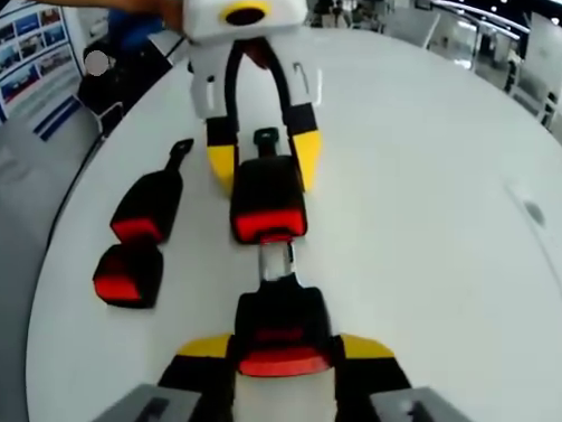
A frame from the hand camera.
Depth comparison of the point at (418,315) and the point at (106,175): the farther is the point at (106,175).
The point at (311,230) is at a depth of 17.0cm.
The point at (419,67) is at a depth of 50.6cm.
From where the picture was taken, the point at (267,137) is about 23.1cm away.
The depth gap between the point at (225,312) and the farther point at (181,69) is 51.3cm.
The distance of the point at (267,137) from the point at (225,312) is about 17.0cm.
